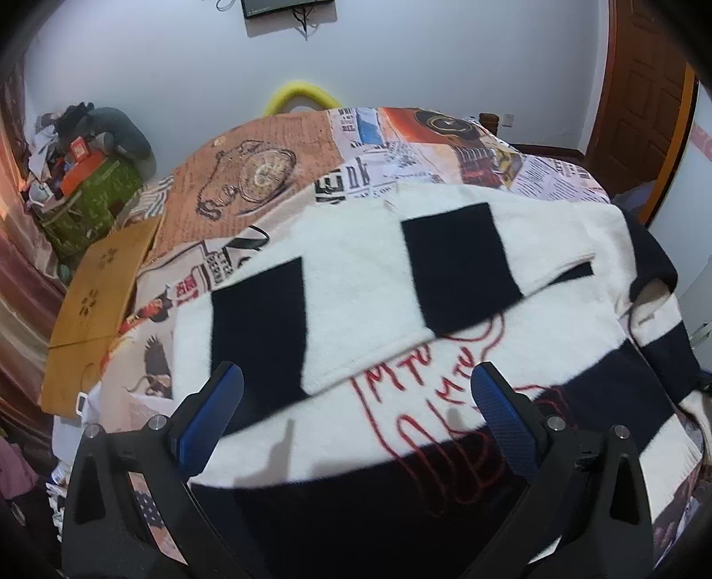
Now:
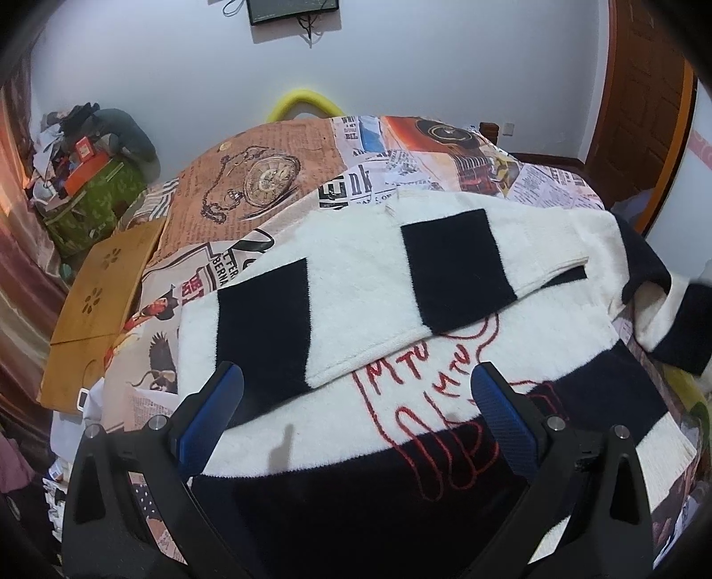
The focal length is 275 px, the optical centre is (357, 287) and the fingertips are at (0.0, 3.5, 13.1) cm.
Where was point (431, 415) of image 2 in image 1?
[435, 424]
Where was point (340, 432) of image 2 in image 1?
[339, 441]
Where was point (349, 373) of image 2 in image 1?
[348, 379]
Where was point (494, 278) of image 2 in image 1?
[499, 275]
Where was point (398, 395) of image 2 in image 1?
[399, 403]
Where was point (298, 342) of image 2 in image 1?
[295, 346]
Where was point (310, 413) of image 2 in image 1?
[308, 422]
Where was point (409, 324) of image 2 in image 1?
[411, 326]
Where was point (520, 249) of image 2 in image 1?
[526, 245]
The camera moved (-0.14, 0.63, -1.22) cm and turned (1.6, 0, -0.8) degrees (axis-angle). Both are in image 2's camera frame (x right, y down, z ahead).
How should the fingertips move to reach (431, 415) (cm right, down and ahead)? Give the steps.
Match in image 1: (435, 424)
Lens distortion: too large to triangulate
Depth by eye ≈ 16.3 cm
Right of the camera ≈ 5.0 cm
Down from the camera ≈ 8.5 cm
Offset = (right, down, depth) − fingertips = (5.0, 8.5, 16.3) − (0.0, 3.5, 13.1) = (5.0, 5.0, 3.2) cm
Is that point where the fingertips would close? no
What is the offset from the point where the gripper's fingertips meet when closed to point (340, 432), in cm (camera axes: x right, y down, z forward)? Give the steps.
Match in image 1: (339, 441)
Lens distortion: too large to triangulate
Depth by eye ≈ 16.4 cm
Right of the camera ≈ -1.1 cm
Down from the camera ≈ 9.6 cm
Offset = (right, down, depth) − fingertips = (-1.1, 9.6, 16.4) − (0.0, 3.5, 13.1) = (-1.1, 6.1, 3.3) cm
Is that point where the fingertips would close? no
